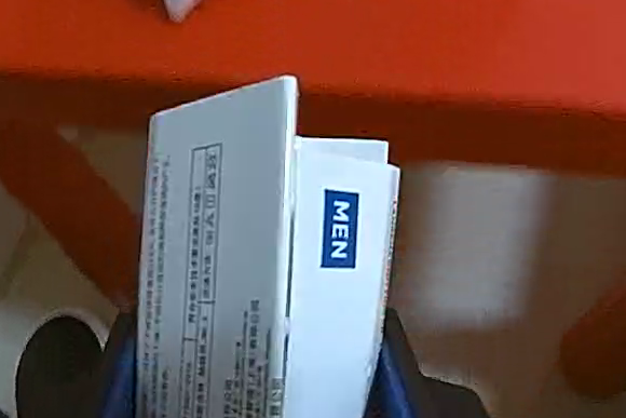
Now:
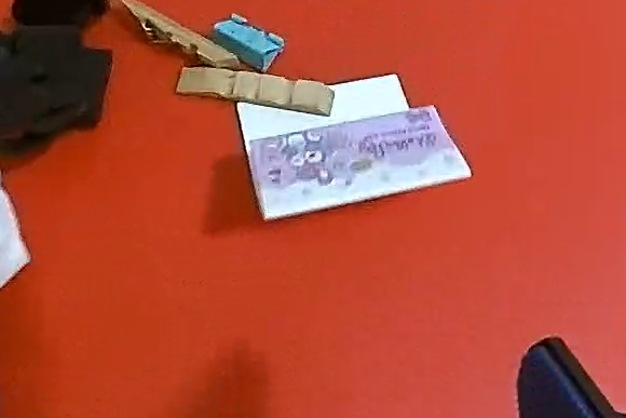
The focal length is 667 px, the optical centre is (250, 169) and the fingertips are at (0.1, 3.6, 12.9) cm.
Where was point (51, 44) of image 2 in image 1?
out of view
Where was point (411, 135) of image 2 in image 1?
out of view
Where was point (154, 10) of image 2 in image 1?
out of view
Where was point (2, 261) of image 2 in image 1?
out of view
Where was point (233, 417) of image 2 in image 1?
[470, 14]
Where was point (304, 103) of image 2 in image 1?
out of view
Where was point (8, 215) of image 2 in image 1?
out of view
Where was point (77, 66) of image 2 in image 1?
out of view
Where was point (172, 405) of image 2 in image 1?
[417, 20]
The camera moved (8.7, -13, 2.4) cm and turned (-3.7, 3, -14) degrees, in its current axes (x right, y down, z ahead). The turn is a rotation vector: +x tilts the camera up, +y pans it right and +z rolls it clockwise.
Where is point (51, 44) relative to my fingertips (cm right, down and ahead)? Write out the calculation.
Match in image 1: out of view, so can't triangulate
Depth by eye: about 22.8 cm
Right of the camera: about -7.1 cm
Down from the camera: about -4.5 cm
From the fingertips = (right, down, depth) - fingertips = (-7.1, -4.5, 22.8) - (0.1, 3.6, 12.9) = (-7.2, -8.1, 9.9) cm
Between the fingers? no
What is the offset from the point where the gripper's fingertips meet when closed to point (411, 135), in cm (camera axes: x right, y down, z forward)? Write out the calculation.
Match in image 1: out of view, so can't triangulate
Depth by eye: about 21.0 cm
Right of the camera = (x - centre x) * depth / focal length = (411 - 250) * 21.0 / 667 = 5.1 cm
Down from the camera = (y - centre y) * depth / focal length = (135 - 169) * 21.0 / 667 = -1.1 cm
From the fingertips = (right, down, depth) - fingertips = (5.1, -1.1, 21.0) - (0.1, 3.6, 12.9) = (5.0, -4.7, 8.1) cm
Between the fingers? no
